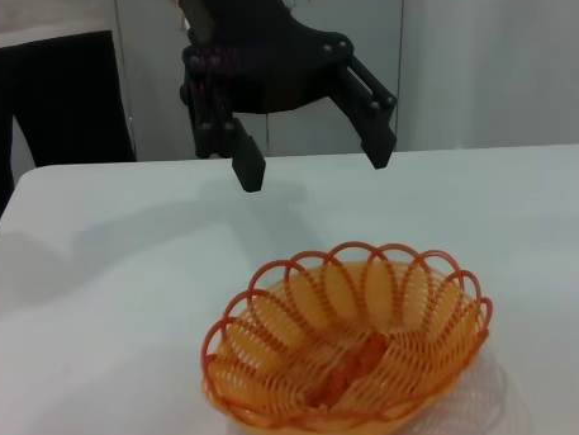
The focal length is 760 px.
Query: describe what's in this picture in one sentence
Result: A black robot gripper hangs over a white table near an orange woven basket with a looped rim and a reddish-orange item inside.
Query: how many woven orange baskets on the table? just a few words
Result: One basket
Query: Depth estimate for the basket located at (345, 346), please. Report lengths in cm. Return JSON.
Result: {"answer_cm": 49.0}
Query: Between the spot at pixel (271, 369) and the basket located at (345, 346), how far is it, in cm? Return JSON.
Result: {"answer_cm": 5.3}
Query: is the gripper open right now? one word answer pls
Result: Yes
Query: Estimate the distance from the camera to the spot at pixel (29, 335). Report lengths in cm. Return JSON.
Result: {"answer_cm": 51.3}
